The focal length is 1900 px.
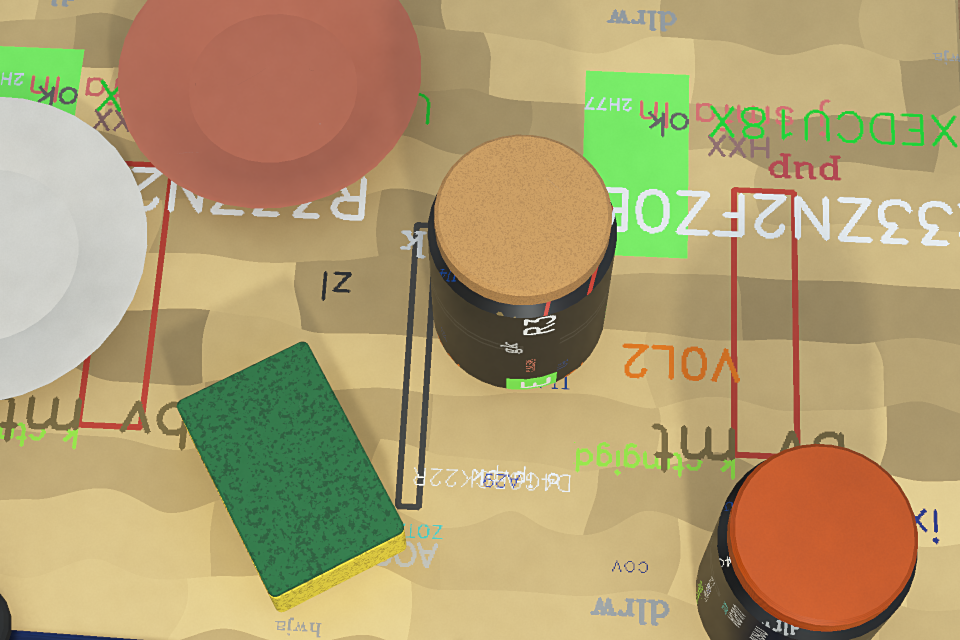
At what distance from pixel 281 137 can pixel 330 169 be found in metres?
0.04

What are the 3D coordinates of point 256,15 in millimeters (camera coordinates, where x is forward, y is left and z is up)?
(1050, 123, 168)

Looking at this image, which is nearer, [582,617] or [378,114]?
[582,617]

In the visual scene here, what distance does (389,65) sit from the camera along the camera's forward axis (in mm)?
1028

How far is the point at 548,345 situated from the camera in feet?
3.00

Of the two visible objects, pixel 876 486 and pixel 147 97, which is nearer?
pixel 876 486

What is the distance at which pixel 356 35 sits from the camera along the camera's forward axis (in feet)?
3.42

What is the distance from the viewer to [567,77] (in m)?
1.04

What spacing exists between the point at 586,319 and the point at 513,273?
64 millimetres

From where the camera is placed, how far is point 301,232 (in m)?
1.01

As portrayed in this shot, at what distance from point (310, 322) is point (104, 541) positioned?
0.501 feet

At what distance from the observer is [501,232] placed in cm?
87.0

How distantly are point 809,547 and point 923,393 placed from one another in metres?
0.18

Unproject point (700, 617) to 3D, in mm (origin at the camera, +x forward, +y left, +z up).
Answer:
(921, -107, -144)

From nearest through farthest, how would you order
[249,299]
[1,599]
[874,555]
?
[874,555], [1,599], [249,299]

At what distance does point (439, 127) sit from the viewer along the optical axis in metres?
1.03

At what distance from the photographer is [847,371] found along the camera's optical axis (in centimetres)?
97.6
